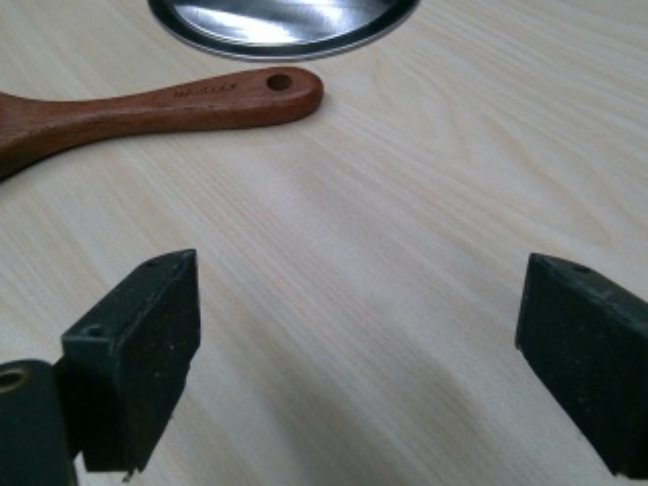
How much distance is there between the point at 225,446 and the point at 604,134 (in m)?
0.179

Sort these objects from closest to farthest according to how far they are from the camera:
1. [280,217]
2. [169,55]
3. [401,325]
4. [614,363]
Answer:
[614,363] → [401,325] → [280,217] → [169,55]

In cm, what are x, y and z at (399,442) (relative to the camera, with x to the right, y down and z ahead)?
(2.0, 5.4, 11.8)

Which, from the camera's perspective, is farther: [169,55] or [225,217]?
[169,55]

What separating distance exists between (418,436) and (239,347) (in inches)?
2.22

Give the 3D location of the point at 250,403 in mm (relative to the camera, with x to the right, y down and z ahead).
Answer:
(-21, 46, 124)

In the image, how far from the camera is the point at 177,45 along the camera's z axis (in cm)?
20.9

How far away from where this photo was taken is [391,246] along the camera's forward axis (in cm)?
15.0

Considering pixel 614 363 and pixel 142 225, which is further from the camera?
pixel 142 225

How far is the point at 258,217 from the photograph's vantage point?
0.157 m

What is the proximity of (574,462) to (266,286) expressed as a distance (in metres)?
0.098

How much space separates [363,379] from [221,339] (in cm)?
4.4

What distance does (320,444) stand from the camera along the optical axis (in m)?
0.118

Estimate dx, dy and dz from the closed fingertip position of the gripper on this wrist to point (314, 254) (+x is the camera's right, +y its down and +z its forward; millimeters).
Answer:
(-10, -3, 36)

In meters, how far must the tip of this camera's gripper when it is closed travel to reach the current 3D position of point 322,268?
0.034

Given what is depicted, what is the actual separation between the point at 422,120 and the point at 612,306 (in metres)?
0.125

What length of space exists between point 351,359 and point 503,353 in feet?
0.147

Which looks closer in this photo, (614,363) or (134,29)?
(614,363)

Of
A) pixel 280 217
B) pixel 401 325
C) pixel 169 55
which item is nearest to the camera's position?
pixel 401 325

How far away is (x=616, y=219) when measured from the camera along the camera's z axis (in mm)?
155

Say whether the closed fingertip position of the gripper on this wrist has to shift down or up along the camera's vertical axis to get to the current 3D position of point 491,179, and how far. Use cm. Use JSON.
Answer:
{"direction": "up", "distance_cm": 3.0}

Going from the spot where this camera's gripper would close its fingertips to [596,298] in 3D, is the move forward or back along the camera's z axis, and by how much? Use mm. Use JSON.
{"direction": "back", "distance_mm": 37}

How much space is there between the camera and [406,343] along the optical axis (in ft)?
0.435

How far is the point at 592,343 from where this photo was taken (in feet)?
0.248

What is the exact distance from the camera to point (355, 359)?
13.0 cm

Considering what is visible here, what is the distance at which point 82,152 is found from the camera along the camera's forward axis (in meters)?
0.174

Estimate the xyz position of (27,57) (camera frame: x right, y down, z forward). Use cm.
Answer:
(-14.2, -8.9, 20.7)
